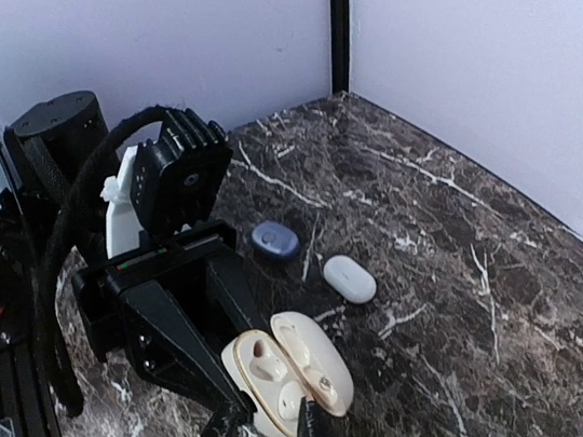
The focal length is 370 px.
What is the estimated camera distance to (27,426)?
0.922ft

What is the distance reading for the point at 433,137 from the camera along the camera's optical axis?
682 millimetres

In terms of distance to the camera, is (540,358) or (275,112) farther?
(275,112)

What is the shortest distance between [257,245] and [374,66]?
52.0 centimetres

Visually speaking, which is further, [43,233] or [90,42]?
[90,42]

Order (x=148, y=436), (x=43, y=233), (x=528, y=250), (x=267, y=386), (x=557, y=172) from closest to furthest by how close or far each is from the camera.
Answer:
(x=267, y=386)
(x=43, y=233)
(x=148, y=436)
(x=528, y=250)
(x=557, y=172)

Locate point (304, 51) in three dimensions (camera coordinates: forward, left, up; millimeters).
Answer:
(756, -33, 366)

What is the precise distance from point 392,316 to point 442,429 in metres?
0.135

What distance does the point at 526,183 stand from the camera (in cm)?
53.9

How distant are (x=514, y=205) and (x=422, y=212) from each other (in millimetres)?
162

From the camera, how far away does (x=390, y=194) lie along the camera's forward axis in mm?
533

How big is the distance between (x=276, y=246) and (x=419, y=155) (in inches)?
12.74

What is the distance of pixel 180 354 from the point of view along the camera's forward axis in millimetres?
149

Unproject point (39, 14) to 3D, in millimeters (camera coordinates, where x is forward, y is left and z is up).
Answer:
(417, 380, 320)

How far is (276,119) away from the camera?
0.713 m

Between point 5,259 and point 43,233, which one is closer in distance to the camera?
point 43,233

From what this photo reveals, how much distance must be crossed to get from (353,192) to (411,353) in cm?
26.0

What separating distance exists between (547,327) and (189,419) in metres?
0.408

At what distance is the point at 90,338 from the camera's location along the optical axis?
16.8 centimetres

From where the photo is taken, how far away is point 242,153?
2.049 ft

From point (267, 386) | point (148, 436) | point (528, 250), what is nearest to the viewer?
point (267, 386)

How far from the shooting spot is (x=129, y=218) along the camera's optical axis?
0.170m

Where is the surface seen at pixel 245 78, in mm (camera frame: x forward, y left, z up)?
(713, 90, 286)
